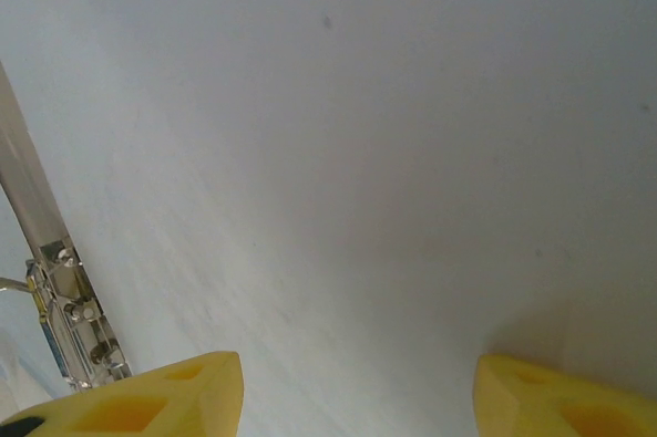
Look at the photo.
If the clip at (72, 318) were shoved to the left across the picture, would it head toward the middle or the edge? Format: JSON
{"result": "the edge"}
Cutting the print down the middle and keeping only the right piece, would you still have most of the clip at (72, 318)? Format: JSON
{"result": "no"}
